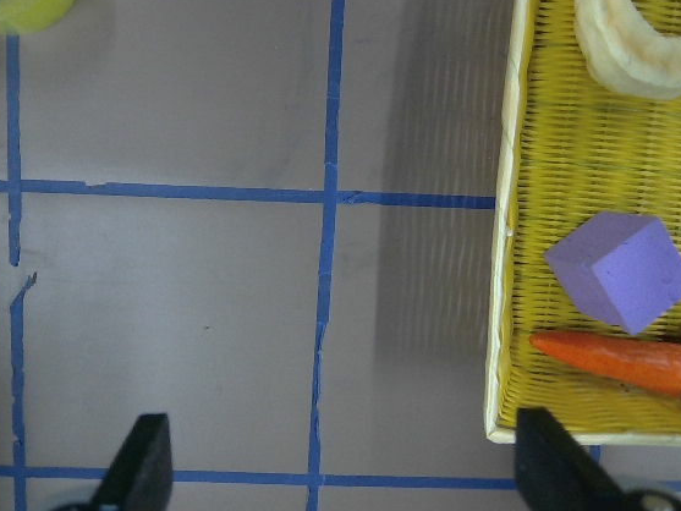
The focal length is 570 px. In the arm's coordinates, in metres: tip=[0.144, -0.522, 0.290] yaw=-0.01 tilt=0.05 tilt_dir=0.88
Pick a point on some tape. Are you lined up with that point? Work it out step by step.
Tape: pixel (38, 0)
Where the gripper would land: (304, 268)
Offset right in the image: about -0.177 m
Offset up in the image: about 0.196 m
Image right, in the arm's axes = (cos(yaw), sin(yaw)) = (cos(-0.01), sin(-0.01)) = (1.000, -0.010)
Image up, in the arm's axes = (-sin(yaw), cos(yaw)) = (0.010, 1.000)
Move = offset right * image right + offset up * image up = -0.177 * (1.000, -0.010) + 0.196 * (0.010, 1.000) = (-0.175, 0.198) m
Target = tip + move = (0.144, -0.522) + (-0.175, 0.198) = (-0.031, -0.324) m
Length of the move = sqrt((-0.175)^2 + 0.198^2) = 0.264 m
Lined up (within 0.02 m)? 0.264 >= 0.02, so no
